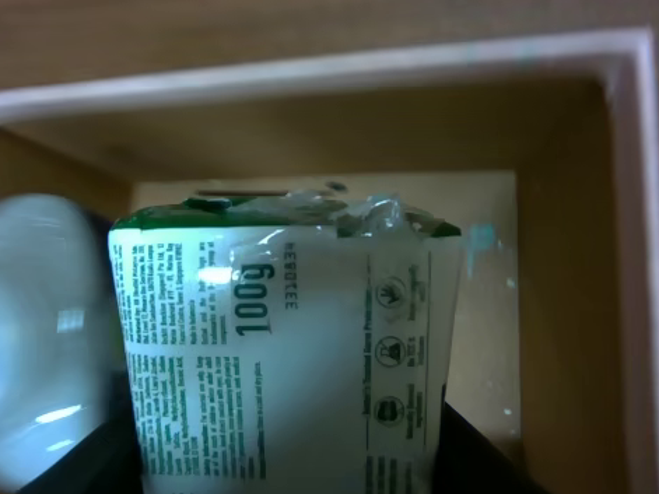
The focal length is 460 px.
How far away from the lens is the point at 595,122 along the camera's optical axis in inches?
4.73

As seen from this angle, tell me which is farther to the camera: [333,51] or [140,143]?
[333,51]

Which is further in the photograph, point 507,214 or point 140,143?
point 507,214

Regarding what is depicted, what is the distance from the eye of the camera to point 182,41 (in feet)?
0.762

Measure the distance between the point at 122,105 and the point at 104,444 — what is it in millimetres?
98

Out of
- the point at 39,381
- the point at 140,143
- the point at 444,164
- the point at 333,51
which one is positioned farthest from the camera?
the point at 333,51

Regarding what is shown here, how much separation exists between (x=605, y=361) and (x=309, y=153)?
11.5 centimetres

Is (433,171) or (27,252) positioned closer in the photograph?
(27,252)

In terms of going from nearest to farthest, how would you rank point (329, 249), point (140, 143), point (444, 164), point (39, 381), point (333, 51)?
point (329, 249) → point (39, 381) → point (140, 143) → point (444, 164) → point (333, 51)

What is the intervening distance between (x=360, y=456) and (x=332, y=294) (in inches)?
1.03

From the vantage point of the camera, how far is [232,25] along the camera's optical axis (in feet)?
0.751

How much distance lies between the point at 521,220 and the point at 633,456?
0.352 ft

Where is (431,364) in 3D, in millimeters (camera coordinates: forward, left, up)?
(67, -15, -17)

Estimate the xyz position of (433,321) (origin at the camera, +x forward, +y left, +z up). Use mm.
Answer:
(66, -14, -10)

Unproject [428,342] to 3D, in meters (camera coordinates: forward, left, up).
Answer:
(0.066, -0.014, -0.014)

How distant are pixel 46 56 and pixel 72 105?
16.5 cm

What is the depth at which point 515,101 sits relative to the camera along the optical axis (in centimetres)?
12.7

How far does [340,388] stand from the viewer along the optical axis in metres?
0.067

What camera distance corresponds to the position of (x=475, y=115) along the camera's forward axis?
0.452 ft

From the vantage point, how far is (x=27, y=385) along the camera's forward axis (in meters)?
0.102

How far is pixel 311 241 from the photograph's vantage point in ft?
0.206

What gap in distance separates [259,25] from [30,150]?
0.129m

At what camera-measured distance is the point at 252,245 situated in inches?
2.47
